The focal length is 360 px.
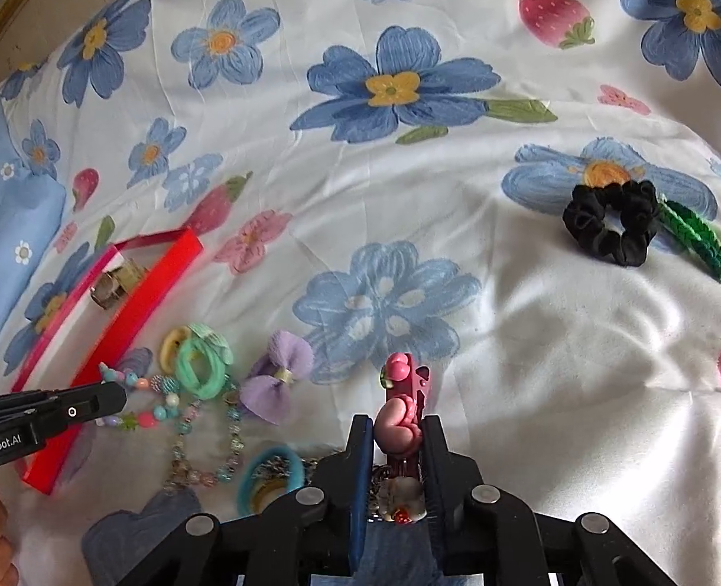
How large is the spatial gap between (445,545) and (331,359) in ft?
0.44

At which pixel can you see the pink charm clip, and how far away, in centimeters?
[403,405], 11.2 centimeters

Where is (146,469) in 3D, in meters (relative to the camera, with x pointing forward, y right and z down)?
(0.164, -0.126, 0.096)

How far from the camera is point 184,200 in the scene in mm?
469

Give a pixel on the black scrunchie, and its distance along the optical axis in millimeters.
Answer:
[613, 222], 178 millimeters

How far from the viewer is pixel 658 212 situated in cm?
16.7

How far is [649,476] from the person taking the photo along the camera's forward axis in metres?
0.09

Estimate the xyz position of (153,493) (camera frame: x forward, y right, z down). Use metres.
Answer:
(0.151, -0.115, 0.103)

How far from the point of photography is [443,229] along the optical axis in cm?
23.3

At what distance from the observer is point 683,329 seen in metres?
0.13

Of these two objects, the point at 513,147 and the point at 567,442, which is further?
the point at 513,147

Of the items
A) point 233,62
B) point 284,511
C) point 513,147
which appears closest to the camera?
point 284,511

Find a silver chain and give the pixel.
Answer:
[385, 476]

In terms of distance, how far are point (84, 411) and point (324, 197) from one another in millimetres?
245

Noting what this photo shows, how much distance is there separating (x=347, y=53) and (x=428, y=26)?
0.12 meters

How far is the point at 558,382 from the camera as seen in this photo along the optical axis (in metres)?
0.14

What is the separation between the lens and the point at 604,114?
0.31 meters

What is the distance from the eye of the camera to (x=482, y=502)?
0.07 meters

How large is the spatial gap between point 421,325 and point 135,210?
522 mm

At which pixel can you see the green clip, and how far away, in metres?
(698,246), 0.150 metres

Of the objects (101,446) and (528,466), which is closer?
(528,466)
